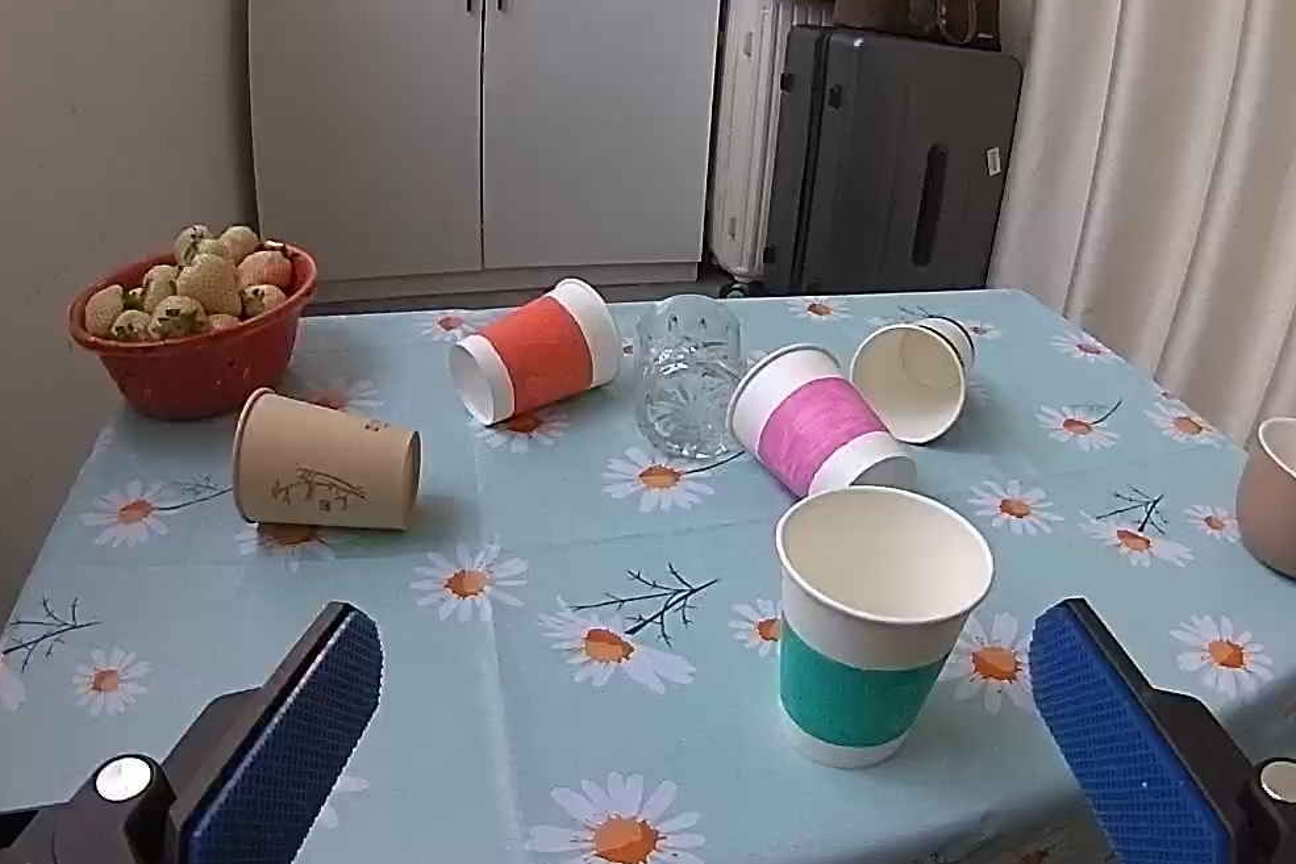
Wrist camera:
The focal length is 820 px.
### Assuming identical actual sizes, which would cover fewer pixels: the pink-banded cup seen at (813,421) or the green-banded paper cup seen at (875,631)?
the pink-banded cup

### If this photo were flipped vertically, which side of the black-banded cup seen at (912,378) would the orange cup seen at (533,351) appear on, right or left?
left

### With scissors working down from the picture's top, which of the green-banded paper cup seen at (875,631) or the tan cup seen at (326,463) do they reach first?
the tan cup

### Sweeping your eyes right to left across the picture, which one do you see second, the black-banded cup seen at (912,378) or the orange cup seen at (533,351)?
the orange cup

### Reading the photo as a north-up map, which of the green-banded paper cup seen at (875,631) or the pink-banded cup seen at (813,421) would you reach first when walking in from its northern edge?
the pink-banded cup

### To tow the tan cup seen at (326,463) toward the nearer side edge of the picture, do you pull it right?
no

